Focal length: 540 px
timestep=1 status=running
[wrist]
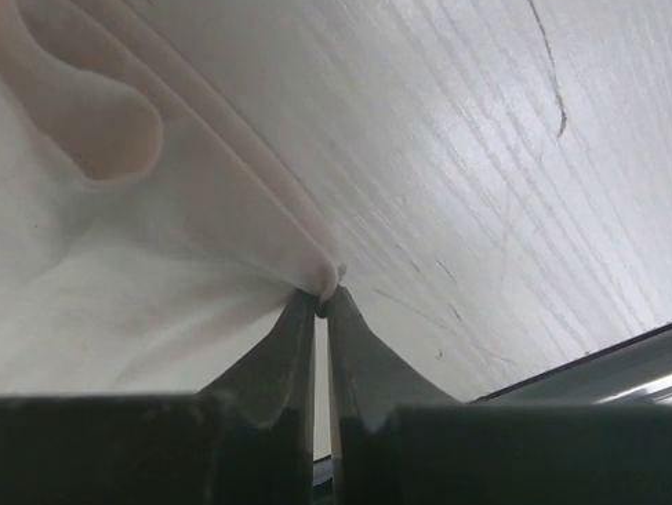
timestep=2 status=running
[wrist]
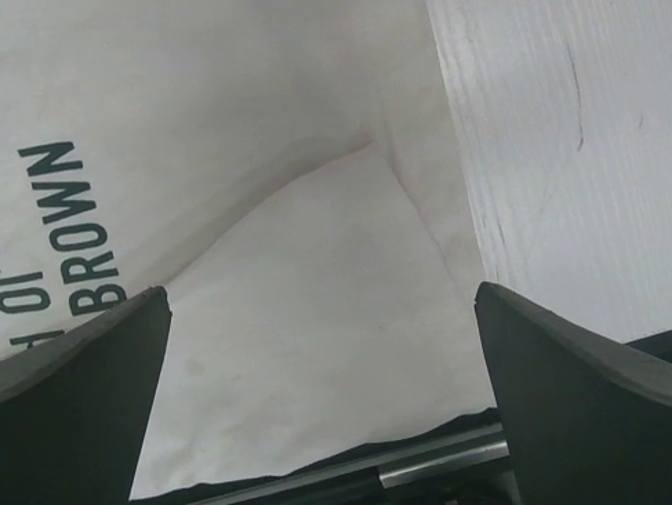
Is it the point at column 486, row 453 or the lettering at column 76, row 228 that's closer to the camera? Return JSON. {"result": "lettering at column 76, row 228"}
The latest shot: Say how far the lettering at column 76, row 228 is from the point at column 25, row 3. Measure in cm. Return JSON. {"result_cm": 10.4}
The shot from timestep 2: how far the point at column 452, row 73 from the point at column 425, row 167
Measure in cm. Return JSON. {"result_cm": 4.4}
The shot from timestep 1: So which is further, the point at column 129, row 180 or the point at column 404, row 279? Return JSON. {"result": "point at column 404, row 279"}
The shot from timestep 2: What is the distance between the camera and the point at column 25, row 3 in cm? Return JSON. {"result_cm": 23.1}
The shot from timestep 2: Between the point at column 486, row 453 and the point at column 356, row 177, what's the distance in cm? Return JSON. {"result_cm": 17.8}
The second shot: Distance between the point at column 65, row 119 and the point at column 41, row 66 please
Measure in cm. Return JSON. {"result_cm": 2.5}
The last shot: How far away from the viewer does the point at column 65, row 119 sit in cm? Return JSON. {"result_cm": 24.7}
